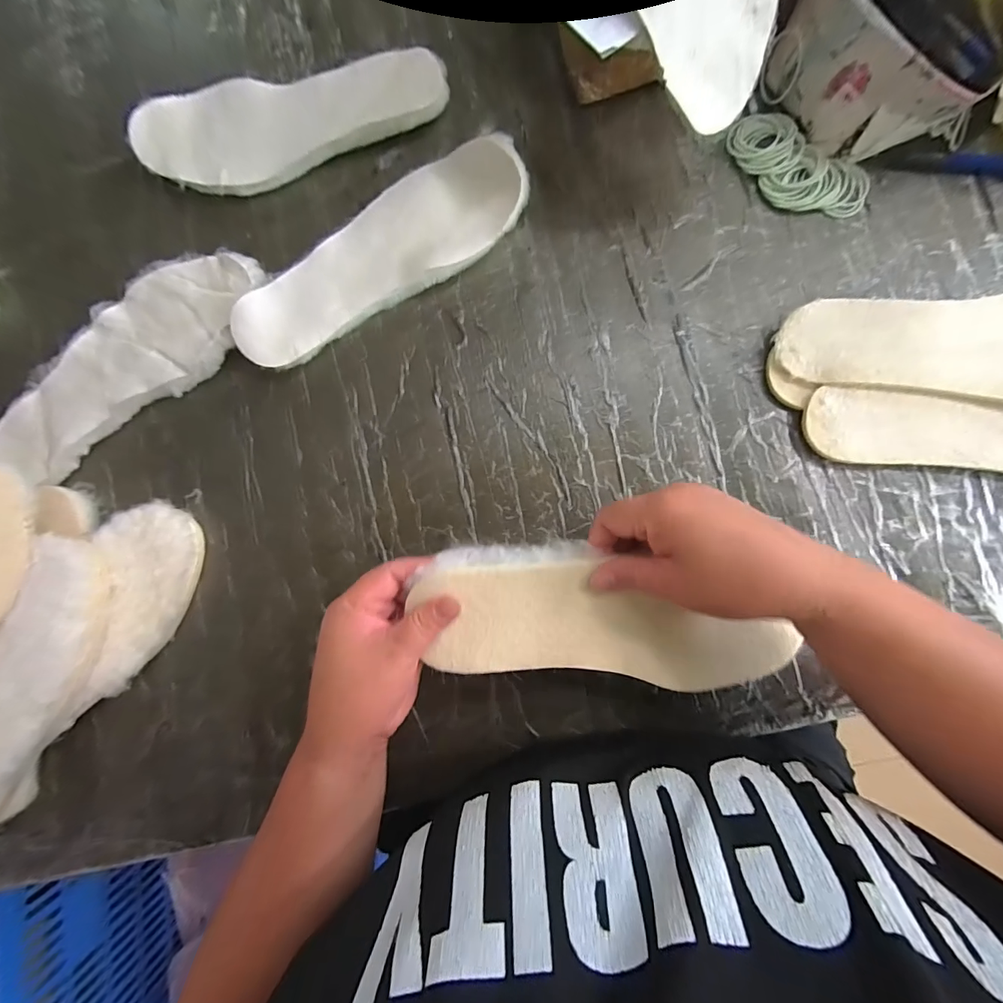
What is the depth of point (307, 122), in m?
0.360
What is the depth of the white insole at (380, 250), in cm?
35.9
